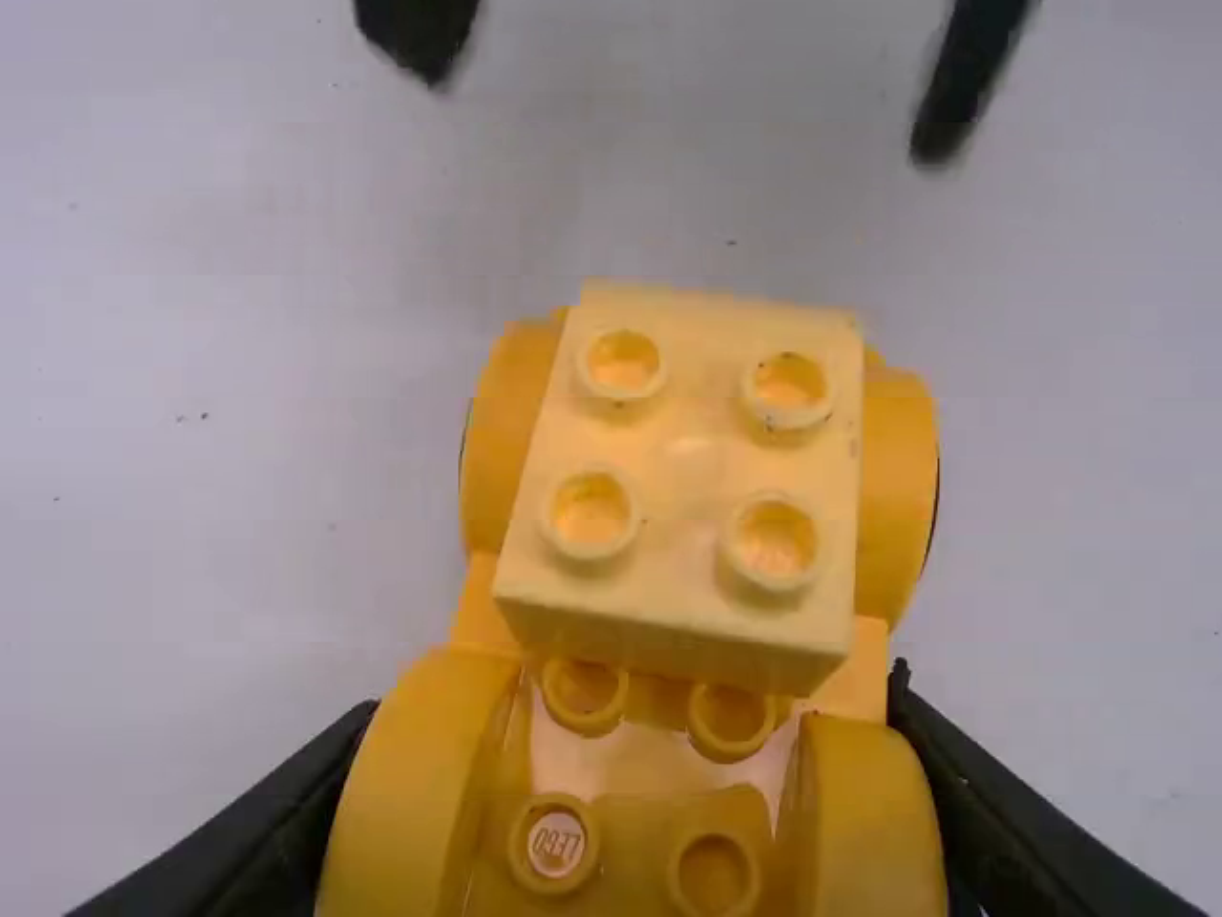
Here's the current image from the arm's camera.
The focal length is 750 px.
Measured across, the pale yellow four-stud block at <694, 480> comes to 1.3 inches.
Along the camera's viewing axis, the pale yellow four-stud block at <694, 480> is 2.9 inches out.
